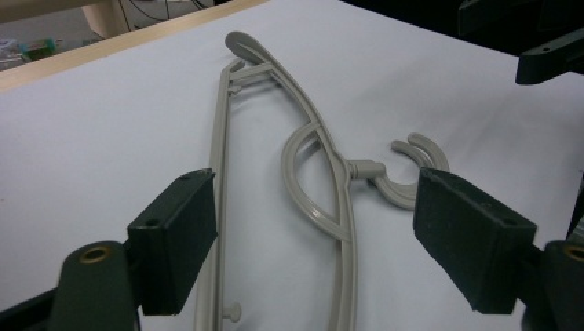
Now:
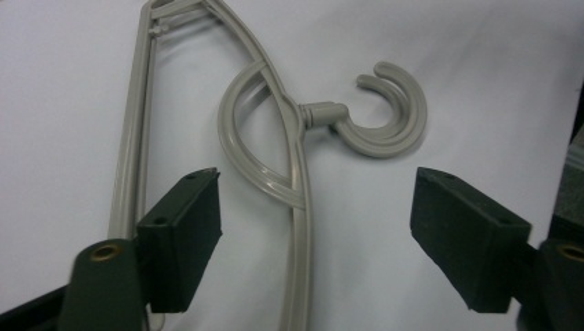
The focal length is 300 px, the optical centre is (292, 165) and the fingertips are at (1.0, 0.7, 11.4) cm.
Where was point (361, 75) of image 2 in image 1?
[395, 140]
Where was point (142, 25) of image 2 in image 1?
[222, 84]
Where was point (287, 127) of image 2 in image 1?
[336, 176]
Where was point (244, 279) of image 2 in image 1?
[296, 295]
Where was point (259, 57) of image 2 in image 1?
[315, 118]
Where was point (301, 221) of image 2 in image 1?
[348, 251]
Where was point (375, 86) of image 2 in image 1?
[406, 150]
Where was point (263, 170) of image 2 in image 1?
[313, 205]
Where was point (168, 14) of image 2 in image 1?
[242, 77]
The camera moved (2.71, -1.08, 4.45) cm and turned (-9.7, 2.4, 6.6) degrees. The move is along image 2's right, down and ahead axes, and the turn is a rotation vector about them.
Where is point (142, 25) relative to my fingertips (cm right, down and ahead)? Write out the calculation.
Match in image 1: (222, 84)
Lens distortion: small
Without the rotation = (222, 84) rotated by (9.7, -2.4, -6.6) degrees = (191, 35)
Disparity in x = 191 - 142 = 49 px
Pixels from centre = 191 - 292 = -101 px
Depth = (focal length * move right - pixels from centre * move ahead) / disparity = (300 * 2.71 - (-101) * 4.45) / 49 = (813 - (-449.45)) / 49 = 1262.45 / 49 = 25.8 cm
Right of the camera ~ -13.1 cm
Down from the camera ~ -12.2 cm
From the fingertips = (right, down, depth) - fingertips = (-13.1, -12.2, 25.8) - (1.0, 0.7, 11.4) = (-14.1, -12.9, 14.4) cm
Between the fingers? no
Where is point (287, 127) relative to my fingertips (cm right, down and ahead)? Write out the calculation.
Match in image 1: (336, 176)
Lens distortion: small
Without the rotation = (336, 176) rotated by (9.7, -2.4, -6.6) degrees = (322, 121)
Disparity in x = 322 - 287 = 35 px
Pixels from centre = 322 - 292 = 30 px
Depth = (focal length * move right - pixels from centre * move ahead) / disparity = (300 * 2.71 - 30 * 4.45) / 35 = (813 - 133.5) / 35 = 679.5 / 35 = 19.4 cm
Right of the camera = (x - centre x) * depth / focal length = (287 - 292) * 19.4 / 300 = -0.3 cm
Down from the camera = (y - centre y) * depth / focal length = (127 - 165) * 19.4 / 300 = -2.5 cm
From the fingertips = (right, down, depth) - fingertips = (-0.3, -2.5, 19.4) - (1.0, 0.7, 11.4) = (-1.3, -3.2, 8.0) cm
Between the fingers? no
